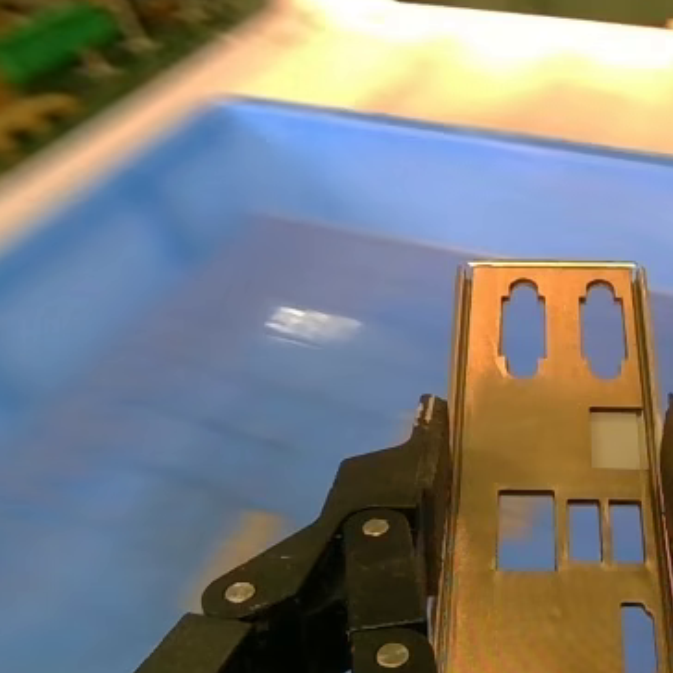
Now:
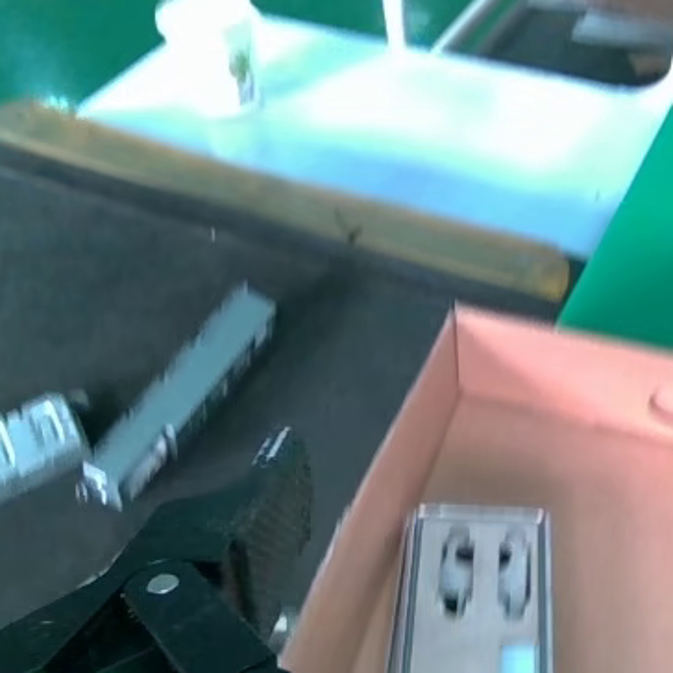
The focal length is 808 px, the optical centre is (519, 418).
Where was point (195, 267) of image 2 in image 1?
hidden
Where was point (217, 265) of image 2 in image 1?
hidden
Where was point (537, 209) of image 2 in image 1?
out of view
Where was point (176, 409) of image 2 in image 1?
out of view
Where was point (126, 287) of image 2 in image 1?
out of view
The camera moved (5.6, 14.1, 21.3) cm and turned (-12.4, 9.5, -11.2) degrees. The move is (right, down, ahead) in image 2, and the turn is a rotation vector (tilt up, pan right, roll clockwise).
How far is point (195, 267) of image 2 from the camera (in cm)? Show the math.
Match in image 1: hidden, so can't triangulate
Depth by eye: about 48.2 cm
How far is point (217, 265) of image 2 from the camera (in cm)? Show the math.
Match in image 1: hidden, so can't triangulate
Depth by eye: about 48.3 cm
